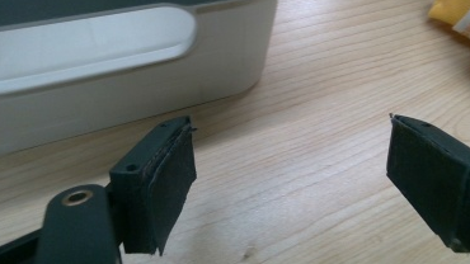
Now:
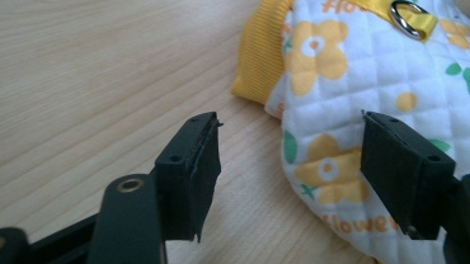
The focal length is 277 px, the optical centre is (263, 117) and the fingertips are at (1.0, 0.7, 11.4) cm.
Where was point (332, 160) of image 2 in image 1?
out of view
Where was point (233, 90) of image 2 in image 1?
[429, 14]
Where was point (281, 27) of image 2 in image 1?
out of view
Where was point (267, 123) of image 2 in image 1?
[450, 40]
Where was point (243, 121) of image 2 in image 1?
[426, 37]
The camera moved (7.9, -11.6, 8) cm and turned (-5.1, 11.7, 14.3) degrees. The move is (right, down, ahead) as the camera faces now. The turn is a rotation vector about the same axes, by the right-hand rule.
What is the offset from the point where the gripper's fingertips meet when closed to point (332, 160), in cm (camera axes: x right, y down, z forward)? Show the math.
In image 1: out of view, so can't triangulate
Estimated depth ≈ 11.0 cm
Right of the camera = (x − centre x) × depth / focal length = (332 − 263) × 11.0 / 277 = 2.7 cm
Down from the camera = (y − centre y) × depth / focal length = (160 − 117) × 11.0 / 277 = 1.7 cm
Offset = (right, down, depth) − fingertips = (2.7, 1.7, 11.0) − (1.0, 0.7, 11.4) = (1.7, 1.0, -0.4) cm
Between the fingers? yes
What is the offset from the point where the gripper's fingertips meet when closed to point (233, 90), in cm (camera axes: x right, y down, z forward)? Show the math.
In image 1: (429, 14)
Lens distortion: small
Without the rotation = (429, 14) rotated by (5.1, -11.7, -14.3) degrees = (334, -35)
Disparity in y = -35 − 90 = -125 px
Pixels from centre = -35 − 117 = -152 px
Depth = (focal length × move down − pixels from centre × move ahead) / disparity = (277 × (-11.6) − (-152) × 8) / (-125) = (-3213.2 − (-1216)) / (-125) = -1997.2 / (-125) = 16.0 cm
Right of the camera = (x − centre x) × depth / focal length = (233 − 263) × 16.0 / 277 = -1.7 cm
Down from the camera = (y − centre y) × depth / focal length = (90 − 117) × 16.0 / 277 = -1.6 cm
Offset = (right, down, depth) − fingertips = (-1.7, -1.6, 16.0) − (1.0, 0.7, 11.4) = (-2.7, -2.3, 4.6) cm
Between the fingers? no
